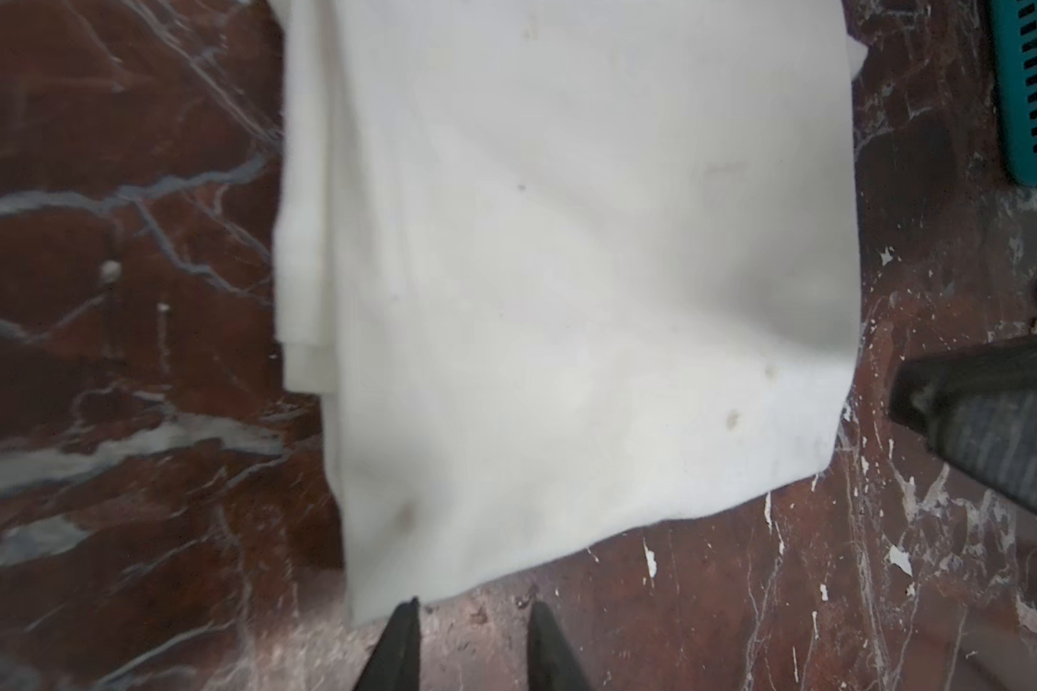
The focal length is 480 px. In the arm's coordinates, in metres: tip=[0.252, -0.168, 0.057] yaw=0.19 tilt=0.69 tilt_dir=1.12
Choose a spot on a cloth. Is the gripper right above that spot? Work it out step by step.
Cloth: pixel (567, 247)
Spot straight below the gripper: (410, 579)
Error right in the picture: about 0.043 m
Error up in the picture: about 0.084 m
Picture right, in the arm's axes = (cos(yaw), sin(yaw)) = (cos(0.19), sin(0.19)) = (0.982, 0.189)
Picture up, in the arm's axes = (-sin(yaw), cos(yaw)) = (-0.189, 0.982)
Move = error right * picture right + error up * picture up = 0.043 * (0.982, 0.189) + 0.084 * (-0.189, 0.982) = (0.026, 0.091) m
Target = tip + move = (0.252, -0.168) + (0.026, 0.091) = (0.278, -0.077) m
Length of the move = sqrt(0.026^2 + 0.091^2) = 0.095 m
Lined up (within 0.02 m)? 0.095 >= 0.02, so no
